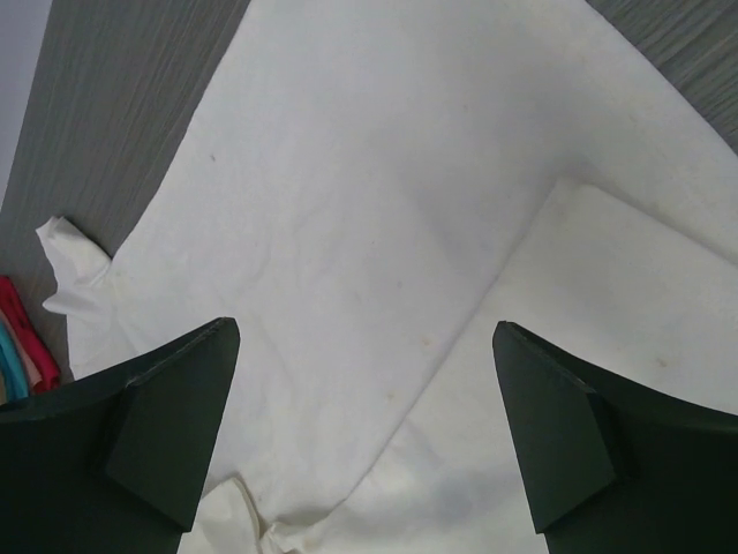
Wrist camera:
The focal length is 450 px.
how far away is the surface at 262,221 from the camera in this shot
Reply in plain English.

The camera is separated from the surface at 262,221 by 33 cm.

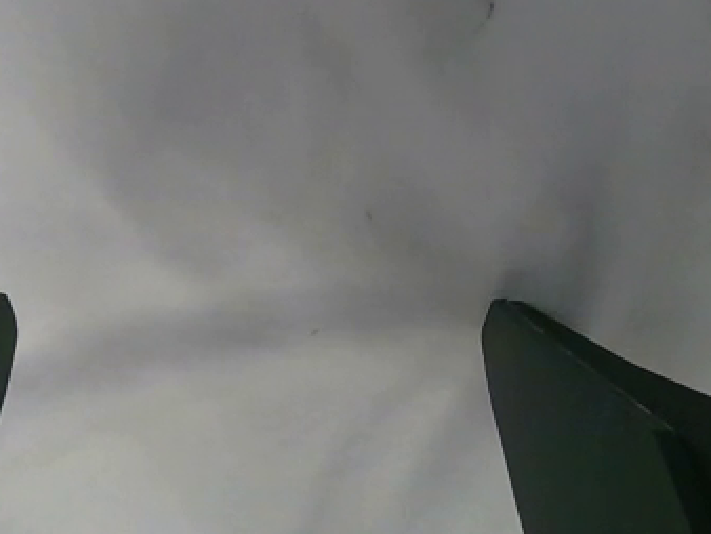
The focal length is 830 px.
how far away is the surface at 310,411 from the camera in this shot
Reply in plain English.

The camera is separated from the surface at 310,411 by 19 cm.

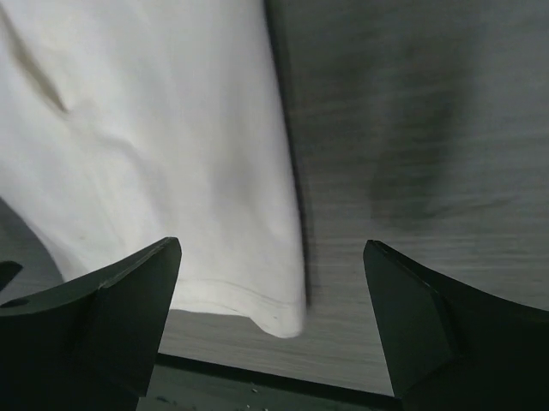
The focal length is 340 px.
how far away is the surface at 340,69 from the camera in this shot
Reply in plain English.

The camera is separated from the surface at 340,69 by 13 cm.

